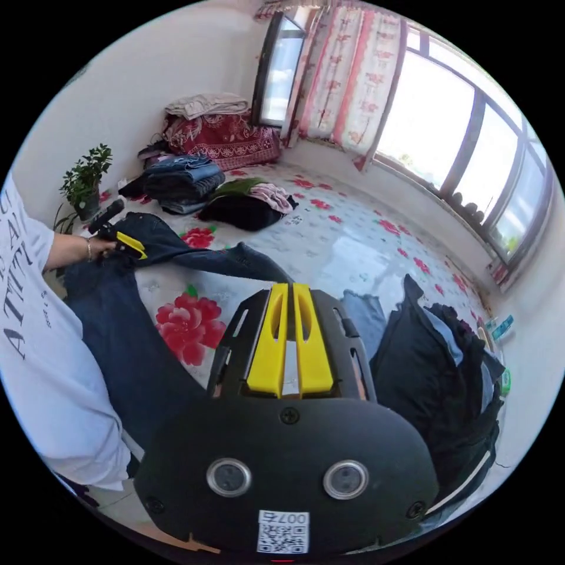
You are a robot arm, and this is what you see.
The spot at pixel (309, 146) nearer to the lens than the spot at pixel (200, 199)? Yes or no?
no

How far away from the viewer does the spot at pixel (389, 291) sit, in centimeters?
67.6 cm

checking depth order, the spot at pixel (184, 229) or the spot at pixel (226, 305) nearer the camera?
the spot at pixel (226, 305)

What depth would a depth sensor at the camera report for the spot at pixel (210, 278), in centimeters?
54.3 cm

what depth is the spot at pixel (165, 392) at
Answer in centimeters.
29.7 cm

